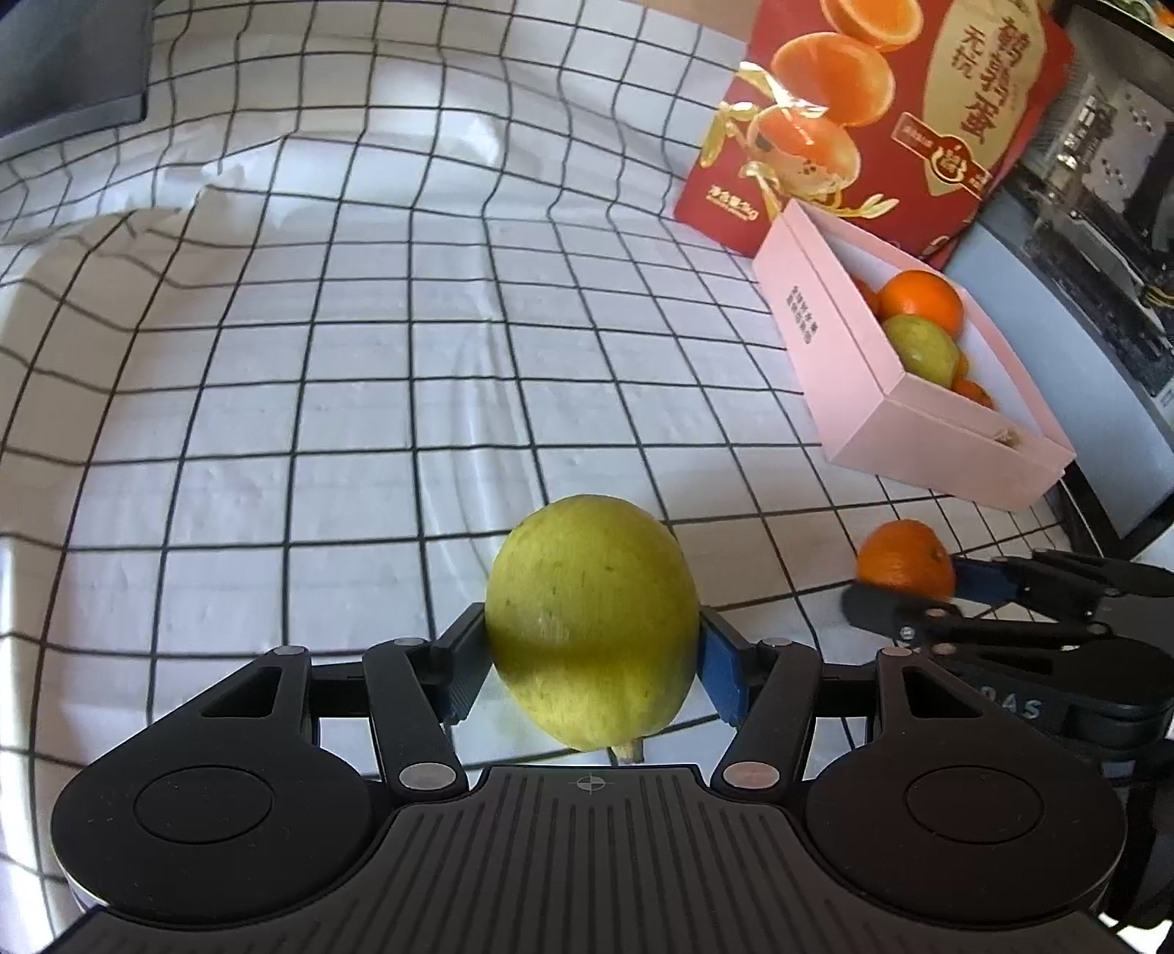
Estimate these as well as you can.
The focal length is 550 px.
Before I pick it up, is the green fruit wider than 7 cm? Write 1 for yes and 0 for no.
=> 0
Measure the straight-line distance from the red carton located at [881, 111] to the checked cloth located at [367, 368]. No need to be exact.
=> 37 cm
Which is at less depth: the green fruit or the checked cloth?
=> the green fruit
